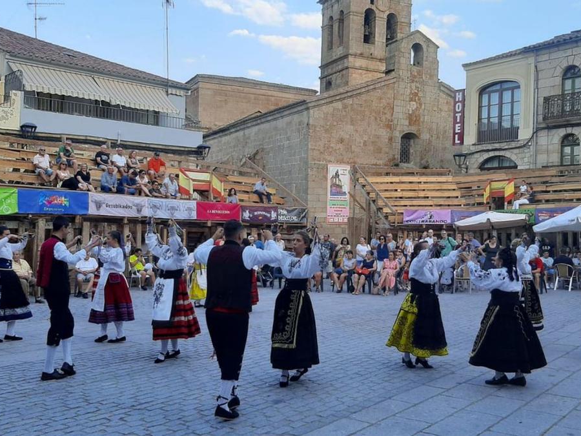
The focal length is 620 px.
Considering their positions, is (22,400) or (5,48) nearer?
(22,400)

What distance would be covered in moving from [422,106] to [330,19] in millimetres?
9491

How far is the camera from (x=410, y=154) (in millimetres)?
32701

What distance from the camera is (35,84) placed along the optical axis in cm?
2577

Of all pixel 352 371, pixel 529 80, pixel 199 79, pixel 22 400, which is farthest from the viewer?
pixel 199 79

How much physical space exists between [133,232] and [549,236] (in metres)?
15.1

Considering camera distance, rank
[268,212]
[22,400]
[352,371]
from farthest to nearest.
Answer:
[268,212], [352,371], [22,400]

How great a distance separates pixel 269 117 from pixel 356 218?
7.43 meters

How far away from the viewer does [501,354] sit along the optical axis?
7.25 meters

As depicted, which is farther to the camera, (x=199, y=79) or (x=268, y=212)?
(x=199, y=79)

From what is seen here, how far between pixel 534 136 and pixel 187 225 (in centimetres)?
1638

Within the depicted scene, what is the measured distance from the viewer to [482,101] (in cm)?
3022

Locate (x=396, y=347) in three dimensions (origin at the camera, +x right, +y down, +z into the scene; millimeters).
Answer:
(1446, 1765, 8413)

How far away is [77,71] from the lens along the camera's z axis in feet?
92.7

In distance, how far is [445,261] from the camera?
8.21m

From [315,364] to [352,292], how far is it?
37.8 feet

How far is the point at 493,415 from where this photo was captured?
6.16 m

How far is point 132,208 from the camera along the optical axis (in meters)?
19.0

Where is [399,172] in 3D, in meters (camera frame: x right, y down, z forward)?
(5.28, -2.18, 29.83)

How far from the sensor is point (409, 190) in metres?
27.7

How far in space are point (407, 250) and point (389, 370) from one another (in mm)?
12852

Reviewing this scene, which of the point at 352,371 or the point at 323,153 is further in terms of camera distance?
the point at 323,153

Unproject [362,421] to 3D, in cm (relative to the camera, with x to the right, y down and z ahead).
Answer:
(69, 195, 593)
